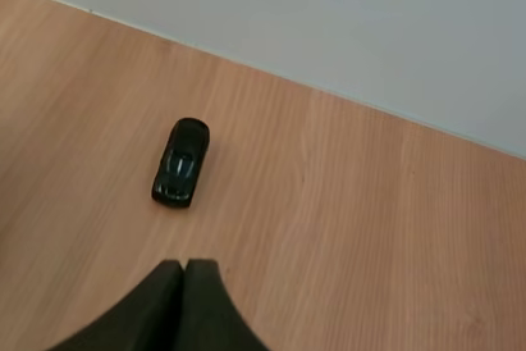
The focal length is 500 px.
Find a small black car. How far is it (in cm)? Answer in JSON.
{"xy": [184, 153], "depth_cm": 33.8}
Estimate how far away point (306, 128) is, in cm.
39.8
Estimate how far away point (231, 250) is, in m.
0.32
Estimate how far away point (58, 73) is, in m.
0.38
